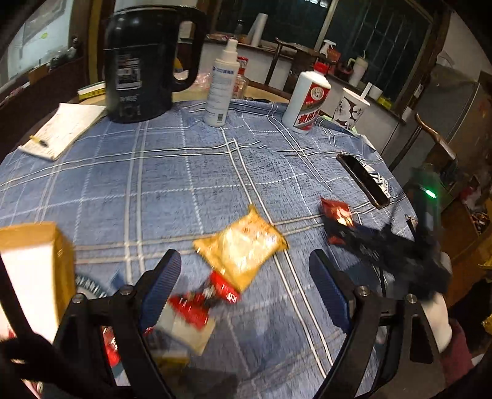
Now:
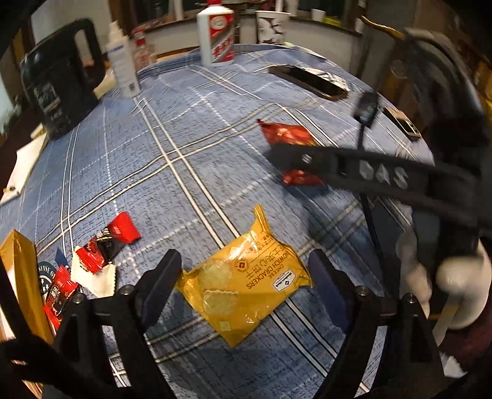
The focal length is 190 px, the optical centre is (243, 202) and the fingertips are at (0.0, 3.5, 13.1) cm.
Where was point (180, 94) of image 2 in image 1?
[274, 158]
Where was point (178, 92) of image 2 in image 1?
[271, 153]
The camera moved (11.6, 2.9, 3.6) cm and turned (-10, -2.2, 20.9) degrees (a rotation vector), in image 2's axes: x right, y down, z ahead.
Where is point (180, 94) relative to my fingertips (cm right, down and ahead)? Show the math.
Match in image 1: (274, 158)
Lens distortion: too large to triangulate
Depth ≈ 24.9 cm
Right of the camera ≈ -9.9 cm
Down from the camera ≈ -16.9 cm
From the fingertips = (right, down, depth) - fingertips = (-9.9, -16.9, 24.9) - (0.0, 3.5, 13.1) = (-9.9, -20.4, 11.8) cm
If I closed now, would that point be between the fingertips? no
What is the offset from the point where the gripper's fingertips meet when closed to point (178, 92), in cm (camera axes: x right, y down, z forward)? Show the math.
Match in image 1: (271, 153)
Lens distortion: too large to triangulate
Depth ≈ 25.6 cm
Right of the camera ≈ -10.6 cm
Down from the camera ≈ -17.9 cm
From the fingertips = (right, down, depth) - fingertips = (-10.6, -17.9, 25.6) - (0.0, 3.5, 13.1) = (-10.6, -21.4, 12.5) cm
If I closed now, would that point be between the fingertips? no
